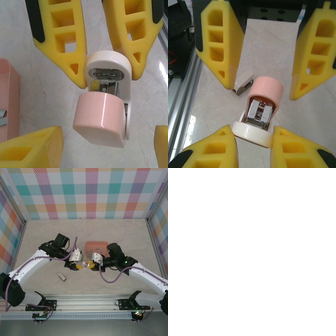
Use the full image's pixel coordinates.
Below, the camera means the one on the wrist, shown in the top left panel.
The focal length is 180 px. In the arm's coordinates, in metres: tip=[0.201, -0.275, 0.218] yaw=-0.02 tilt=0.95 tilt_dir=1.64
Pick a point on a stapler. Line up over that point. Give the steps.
Stapler: at (100, 117)
Going straight down, the gripper lands at: (108, 135)
Error right in the picture ≈ -0.002 m
Error up in the picture ≈ 0.006 m
Picture right, in the arm's axes = (cos(yaw), sin(yaw)) = (cos(-0.02), sin(-0.02)) = (1.000, -0.020)
Picture up, in the arm's axes = (-sin(yaw), cos(yaw)) = (0.020, 1.000)
Move = error right × picture right + error up × picture up = -0.002 × (1.000, -0.020) + 0.006 × (0.020, 1.000) = (-0.002, 0.006) m
Goal = tip + move = (0.201, -0.275) + (-0.002, 0.006) = (0.199, -0.269) m
Length of the move = √((-0.002)² + 0.006²) = 0.006 m
Lined up before the move (within 0.02 m)? 0.006 < 0.02, so yes
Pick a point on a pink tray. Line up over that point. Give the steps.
Pink tray: at (13, 99)
Going straight down, the gripper lands at: (108, 135)
Error right in the picture ≈ -0.181 m
Error up in the picture ≈ 0.082 m
Picture right, in the arm's axes = (cos(yaw), sin(yaw)) = (cos(-0.02), sin(-0.02)) = (1.000, -0.020)
Picture up, in the arm's axes = (-sin(yaw), cos(yaw)) = (0.020, 1.000)
Move = error right × picture right + error up × picture up = -0.181 × (1.000, -0.020) + 0.082 × (0.020, 1.000) = (-0.179, 0.086) m
Goal = tip + move = (0.201, -0.275) + (-0.179, 0.086) = (0.022, -0.189) m
Length of the move = √((-0.179)² + 0.086²) = 0.199 m
Lined up before the move (within 0.02 m)? 0.199 ≥ 0.02, so no
